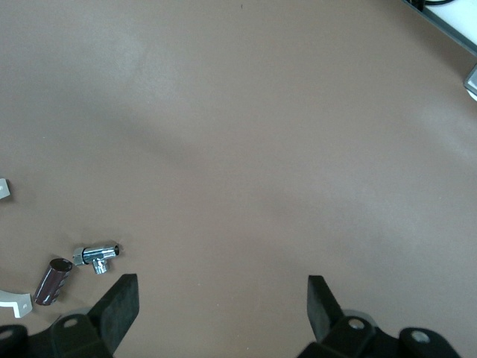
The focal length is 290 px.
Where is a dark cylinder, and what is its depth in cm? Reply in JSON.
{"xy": [57, 274], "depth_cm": 39.8}
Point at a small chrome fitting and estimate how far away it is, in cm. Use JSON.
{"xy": [98, 255], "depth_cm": 39.9}
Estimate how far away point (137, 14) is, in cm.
37.0
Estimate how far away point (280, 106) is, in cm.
38.4
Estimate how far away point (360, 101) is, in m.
0.382
